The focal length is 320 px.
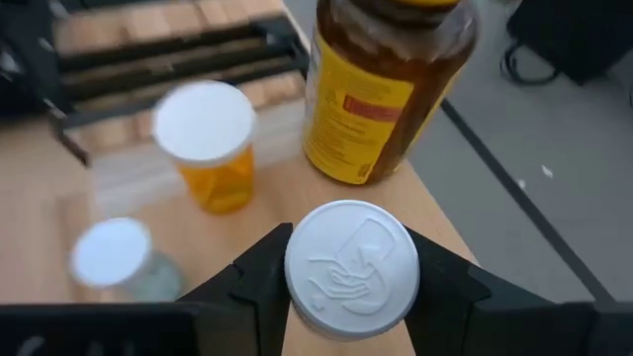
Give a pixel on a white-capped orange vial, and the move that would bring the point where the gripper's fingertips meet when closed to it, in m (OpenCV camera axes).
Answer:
[207,143], offset (-0.057, -0.034, 0.028)

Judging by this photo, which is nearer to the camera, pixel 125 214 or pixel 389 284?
pixel 389 284

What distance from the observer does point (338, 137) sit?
6.62 inches

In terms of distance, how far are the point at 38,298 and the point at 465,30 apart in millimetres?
389

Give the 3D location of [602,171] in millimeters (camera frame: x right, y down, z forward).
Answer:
(1401, -41, 1552)

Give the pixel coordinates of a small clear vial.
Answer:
[113, 251]

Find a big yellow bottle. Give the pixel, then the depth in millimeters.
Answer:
(390, 89), 132 millimeters

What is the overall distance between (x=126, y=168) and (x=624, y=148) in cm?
223.8

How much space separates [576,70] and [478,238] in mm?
1306

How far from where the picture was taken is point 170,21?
0.497m

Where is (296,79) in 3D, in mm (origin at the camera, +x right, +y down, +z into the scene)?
(-29, -143, 457)

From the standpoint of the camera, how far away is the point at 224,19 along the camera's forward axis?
51.1cm

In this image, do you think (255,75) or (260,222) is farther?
(255,75)

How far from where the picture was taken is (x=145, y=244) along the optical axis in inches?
4.62

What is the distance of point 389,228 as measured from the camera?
80 mm

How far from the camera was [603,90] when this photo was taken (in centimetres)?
185.2

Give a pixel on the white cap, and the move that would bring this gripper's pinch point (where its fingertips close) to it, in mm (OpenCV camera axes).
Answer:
[308,282], offset (-12, 5, -35)

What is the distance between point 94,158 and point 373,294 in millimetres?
202

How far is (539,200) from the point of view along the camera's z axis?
1.440 metres

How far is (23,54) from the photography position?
385 millimetres
